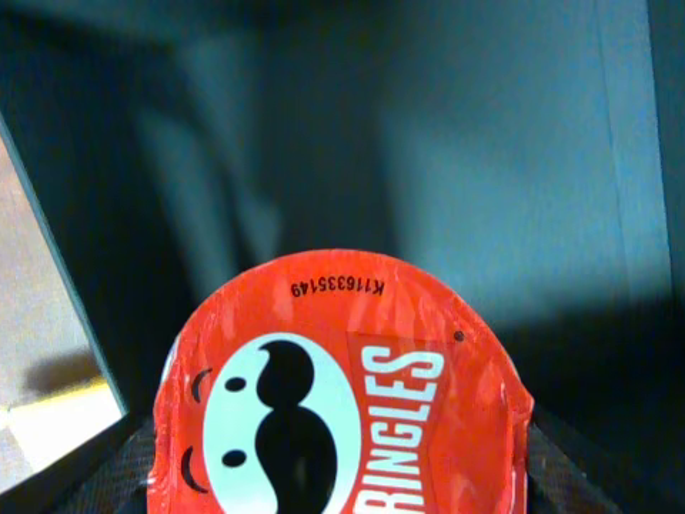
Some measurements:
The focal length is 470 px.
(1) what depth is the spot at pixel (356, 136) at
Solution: 6.8 inches
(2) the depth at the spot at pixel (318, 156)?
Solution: 6.8 inches
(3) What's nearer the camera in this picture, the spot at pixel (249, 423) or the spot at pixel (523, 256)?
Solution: the spot at pixel (249, 423)
